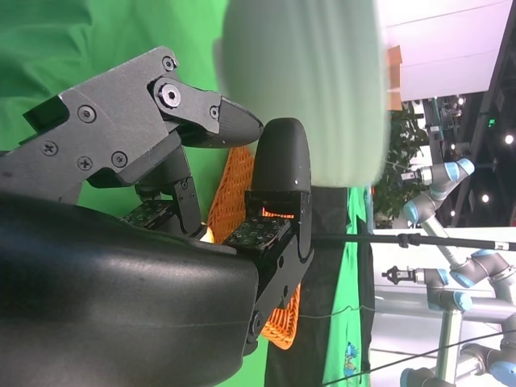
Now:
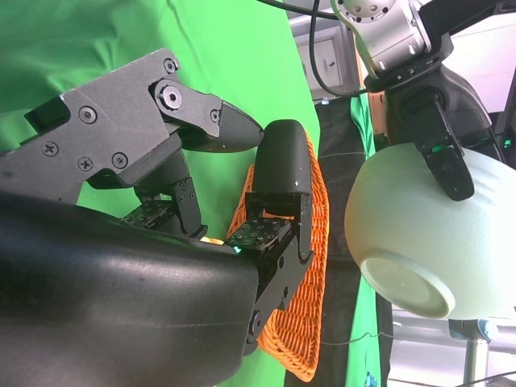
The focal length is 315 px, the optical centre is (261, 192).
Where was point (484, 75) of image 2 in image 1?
[470, 54]
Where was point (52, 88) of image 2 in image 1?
[29, 77]
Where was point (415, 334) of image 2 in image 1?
[396, 307]
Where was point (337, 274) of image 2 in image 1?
[321, 252]
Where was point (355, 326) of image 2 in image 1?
[337, 300]
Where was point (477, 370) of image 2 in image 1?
[451, 337]
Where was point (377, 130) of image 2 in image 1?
hidden
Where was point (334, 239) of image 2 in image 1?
[319, 219]
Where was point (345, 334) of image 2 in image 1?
[327, 307]
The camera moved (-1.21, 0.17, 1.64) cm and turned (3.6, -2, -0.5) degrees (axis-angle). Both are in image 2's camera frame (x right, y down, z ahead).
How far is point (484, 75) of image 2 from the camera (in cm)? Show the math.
Match in image 1: (470, 54)
Lens distortion: small
Corrected for the turn = (470, 54) rotated by (-3.6, 2, 0.5) degrees = (482, 76)
Disparity in x = 482 − 484 = -2 px, too small to triangulate
Depth ≈ 211.7 cm
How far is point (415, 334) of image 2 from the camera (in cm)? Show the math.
Match in image 1: (396, 307)
Lens distortion: small
Corrected for the turn = (396, 307) rotated by (-3.6, 2, 0.5) degrees = (412, 333)
Disparity in x = 412 − 415 = -3 px, too small to triangulate
Depth ≈ 143.7 cm
